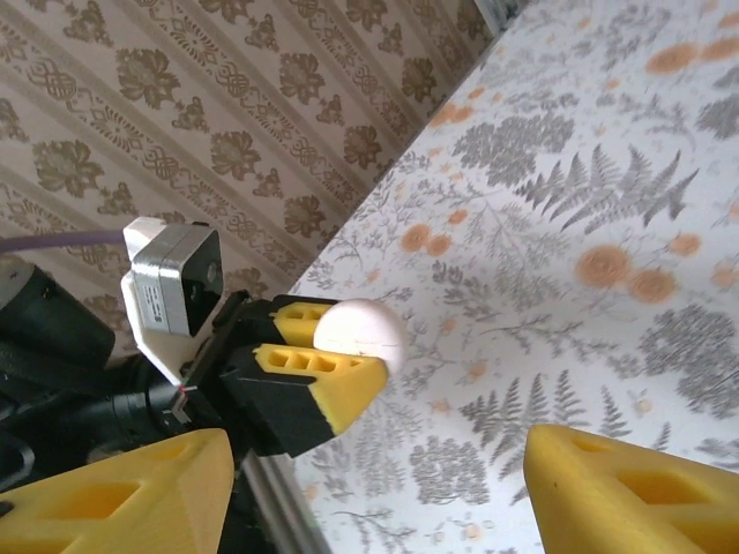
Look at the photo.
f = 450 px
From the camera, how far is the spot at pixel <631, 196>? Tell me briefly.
Maybe 37.8cm.
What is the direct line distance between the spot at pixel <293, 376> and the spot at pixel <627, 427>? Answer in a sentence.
That's roughly 22.1cm.
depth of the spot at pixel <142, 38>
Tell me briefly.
Maybe 51.8cm.
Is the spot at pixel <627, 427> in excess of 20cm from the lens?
Yep.
